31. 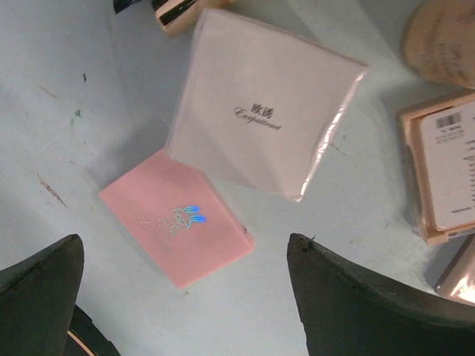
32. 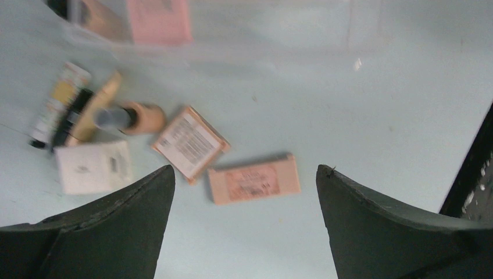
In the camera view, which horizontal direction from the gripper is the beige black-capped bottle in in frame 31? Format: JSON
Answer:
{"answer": "right"}
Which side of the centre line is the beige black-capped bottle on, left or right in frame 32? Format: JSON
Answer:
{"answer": "left"}
